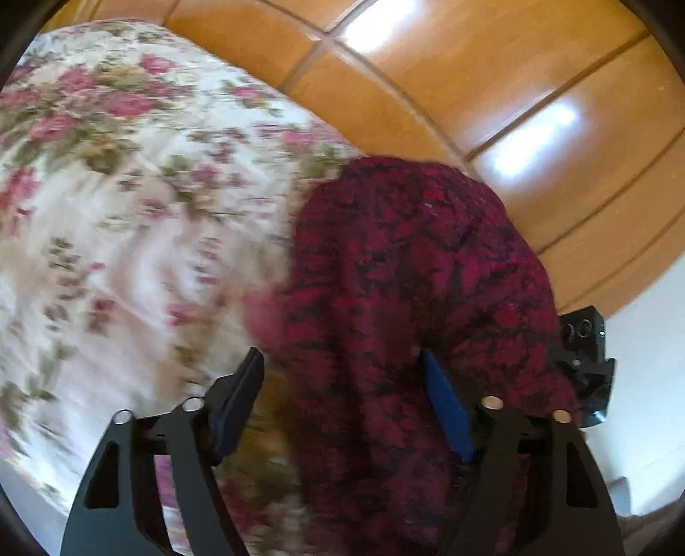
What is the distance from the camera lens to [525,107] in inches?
14.47

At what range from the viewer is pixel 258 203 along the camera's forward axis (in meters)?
0.20

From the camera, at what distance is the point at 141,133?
138 millimetres

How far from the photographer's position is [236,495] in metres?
0.08

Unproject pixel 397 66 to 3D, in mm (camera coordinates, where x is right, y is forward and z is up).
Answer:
(107, 372, 422)

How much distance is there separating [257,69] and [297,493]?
0.64 metres

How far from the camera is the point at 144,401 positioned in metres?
0.08

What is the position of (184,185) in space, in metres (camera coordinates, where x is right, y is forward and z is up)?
(-0.111, 0.152, 0.070)

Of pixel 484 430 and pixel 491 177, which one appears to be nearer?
pixel 484 430

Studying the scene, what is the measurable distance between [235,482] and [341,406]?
6.2 centimetres

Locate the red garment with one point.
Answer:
(407, 278)

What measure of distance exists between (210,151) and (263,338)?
16.9 centimetres

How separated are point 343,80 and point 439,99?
197 mm

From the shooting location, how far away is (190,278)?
126mm

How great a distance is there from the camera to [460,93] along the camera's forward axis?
15.31 inches

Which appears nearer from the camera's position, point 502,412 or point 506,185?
point 502,412

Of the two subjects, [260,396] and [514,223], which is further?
[514,223]

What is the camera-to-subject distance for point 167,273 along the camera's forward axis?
116 millimetres
